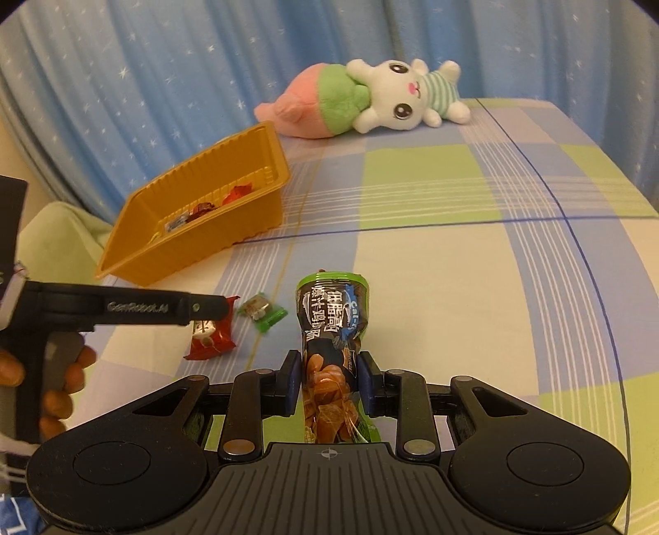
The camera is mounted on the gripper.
From the camera's viewpoint, the closer of point x=242, y=408 and the long snack pack at x=332, y=329 is point x=242, y=408.
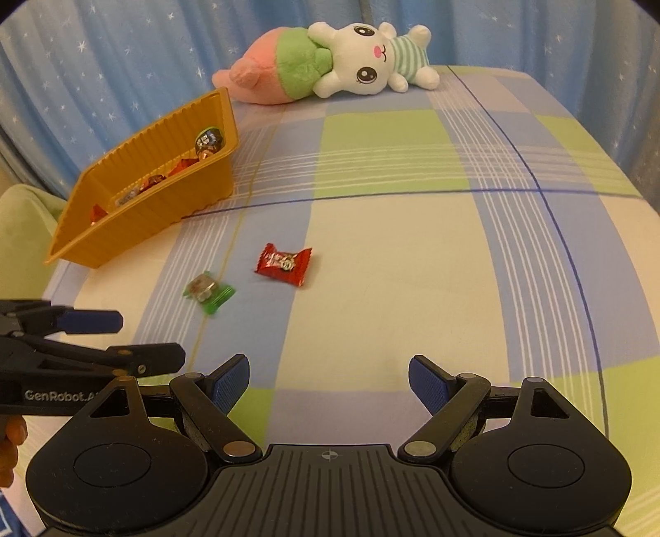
From the camera's viewpoint, the closer of point x=88, y=351 and the plush bunny at x=363, y=58 is point x=88, y=351.
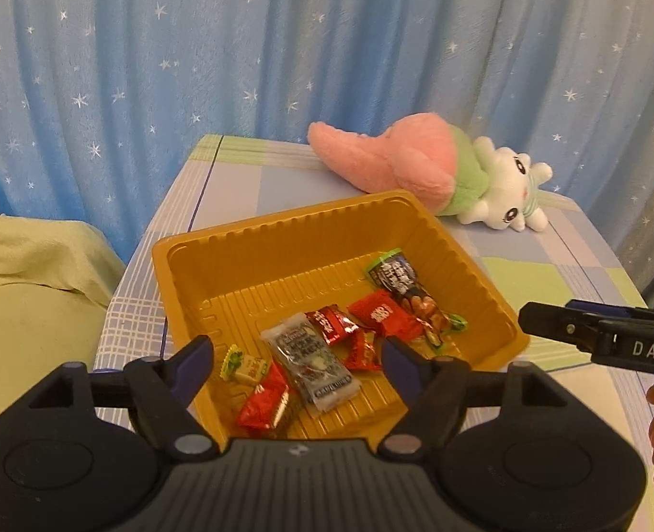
From the camera's viewpoint, the closer of point x=557, y=490 and the grey packet at x=313, y=366 is point x=557, y=490.
